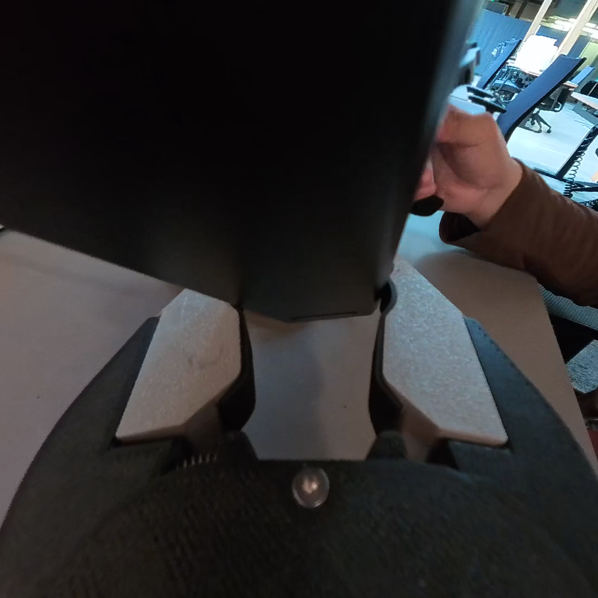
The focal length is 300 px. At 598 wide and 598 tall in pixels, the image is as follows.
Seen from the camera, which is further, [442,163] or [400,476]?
[442,163]

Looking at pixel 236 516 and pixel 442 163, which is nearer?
pixel 236 516

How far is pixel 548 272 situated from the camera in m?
0.335

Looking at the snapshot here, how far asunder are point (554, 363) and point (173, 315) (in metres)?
0.301

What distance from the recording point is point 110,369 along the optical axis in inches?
3.08

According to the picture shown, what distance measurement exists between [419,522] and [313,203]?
0.176 feet

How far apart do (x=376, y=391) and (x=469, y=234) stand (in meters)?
0.322

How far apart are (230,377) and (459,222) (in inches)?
13.39

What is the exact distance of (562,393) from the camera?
0.227 m

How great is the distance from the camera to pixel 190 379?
75 millimetres

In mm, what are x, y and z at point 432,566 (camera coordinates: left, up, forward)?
(-19, -37, 44)

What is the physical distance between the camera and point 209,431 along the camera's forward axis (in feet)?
0.228

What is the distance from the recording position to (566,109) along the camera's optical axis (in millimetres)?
4454

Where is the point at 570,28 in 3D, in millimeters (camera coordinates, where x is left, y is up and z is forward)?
(-4166, 4159, 4054)

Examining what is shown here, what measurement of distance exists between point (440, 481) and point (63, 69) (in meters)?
0.078

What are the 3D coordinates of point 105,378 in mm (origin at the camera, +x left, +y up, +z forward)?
(46, -18, 76)

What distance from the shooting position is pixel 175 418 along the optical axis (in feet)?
0.221

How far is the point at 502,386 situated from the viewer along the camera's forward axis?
0.070 m

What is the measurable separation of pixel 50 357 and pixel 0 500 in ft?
0.227

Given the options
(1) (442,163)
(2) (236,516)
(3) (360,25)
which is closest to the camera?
(3) (360,25)

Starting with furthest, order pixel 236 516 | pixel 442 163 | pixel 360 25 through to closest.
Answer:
pixel 442 163, pixel 236 516, pixel 360 25

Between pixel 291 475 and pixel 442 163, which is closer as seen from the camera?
pixel 291 475

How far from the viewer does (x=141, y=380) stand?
76 mm
